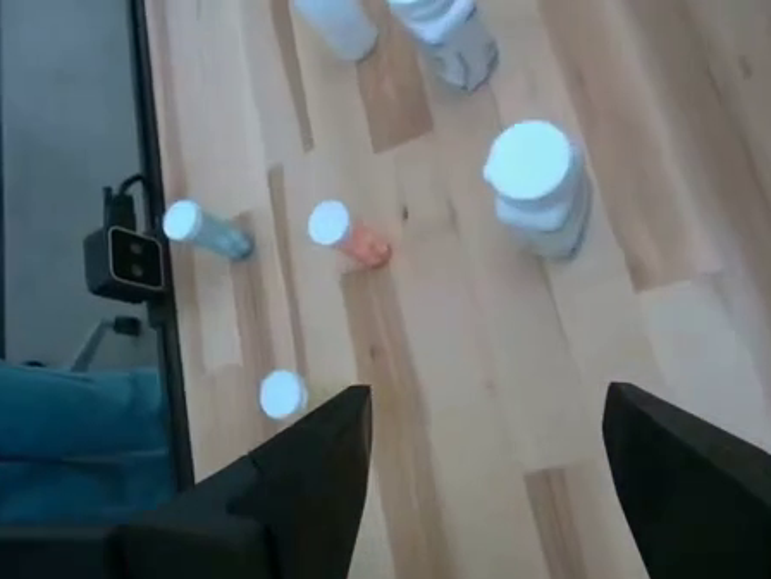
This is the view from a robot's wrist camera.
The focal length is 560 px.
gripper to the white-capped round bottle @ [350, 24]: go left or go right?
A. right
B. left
B.
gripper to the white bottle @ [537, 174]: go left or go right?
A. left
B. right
B.
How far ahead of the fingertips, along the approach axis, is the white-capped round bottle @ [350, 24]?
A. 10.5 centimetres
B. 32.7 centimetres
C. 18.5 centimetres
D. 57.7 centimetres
B.
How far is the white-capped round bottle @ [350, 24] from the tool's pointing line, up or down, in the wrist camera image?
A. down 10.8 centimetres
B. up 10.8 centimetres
B.
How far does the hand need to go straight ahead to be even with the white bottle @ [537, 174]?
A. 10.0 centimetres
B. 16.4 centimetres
B.
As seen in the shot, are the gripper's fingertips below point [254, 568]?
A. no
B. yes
A.
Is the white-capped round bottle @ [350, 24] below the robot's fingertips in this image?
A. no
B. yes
A.
